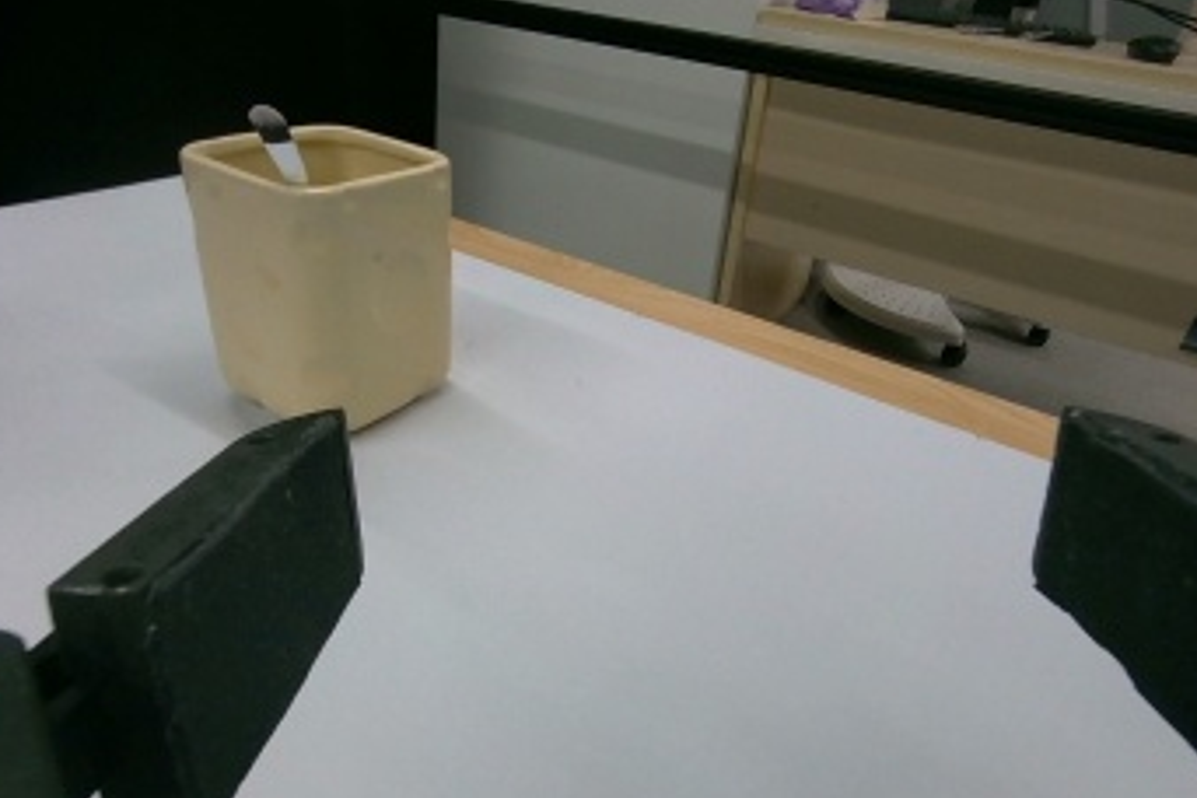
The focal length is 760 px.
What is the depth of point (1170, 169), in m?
1.109
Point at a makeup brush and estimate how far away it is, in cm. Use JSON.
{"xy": [264, 117], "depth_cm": 24.1}
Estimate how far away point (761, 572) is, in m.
0.278
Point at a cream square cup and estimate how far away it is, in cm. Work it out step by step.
Position in the image: (320, 253)
Edge pixels: (204, 278), (449, 278)
Apparent size = 449 - 204 = 245 px
Real size ~ 9.6 cm
Depth = focal length * real size / apparent size = 760 * 9.6 / 245 = 29.8 cm
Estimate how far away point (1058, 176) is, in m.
1.194
